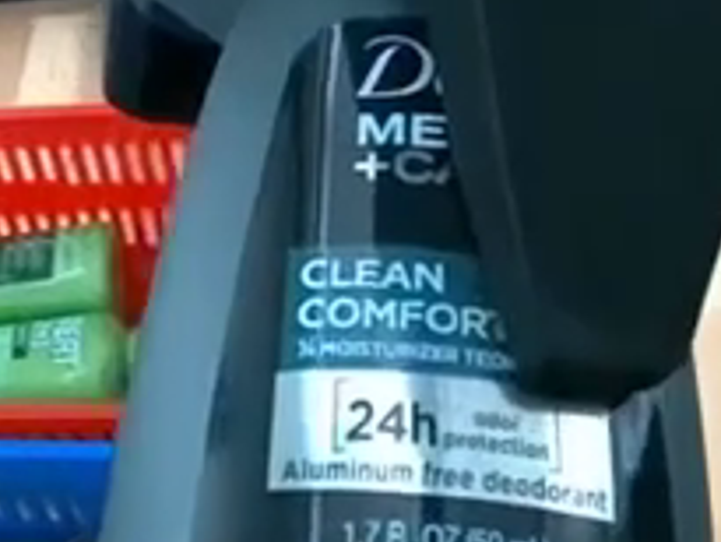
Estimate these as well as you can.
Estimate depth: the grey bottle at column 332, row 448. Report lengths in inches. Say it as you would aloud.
three inches
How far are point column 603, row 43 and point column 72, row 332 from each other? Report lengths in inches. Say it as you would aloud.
ten inches
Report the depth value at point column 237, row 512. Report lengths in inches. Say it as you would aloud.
three inches
